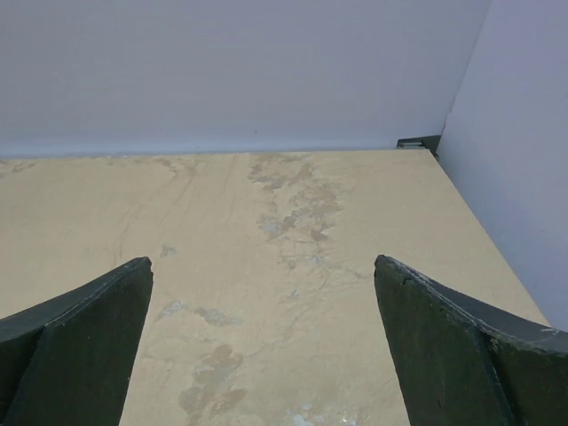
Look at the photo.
Could you check which is nearer to the camera, the surface at x=504, y=203 or the surface at x=399, y=348? Answer: the surface at x=399, y=348
Estimate the camera's range to the surface at x=13, y=33. Round it. Answer: ~42 cm
Checking: how far is the surface at x=35, y=183 from my camera right now? Round it. Answer: ~45 cm
Give me the depth of the surface at x=339, y=373. Round it. Answer: ~29 cm
How far from the camera would you say the surface at x=381, y=125 is? Round it. Answer: ~55 cm
How much distance separates the camera from the surface at x=527, y=199? Round it. Answer: ~39 cm
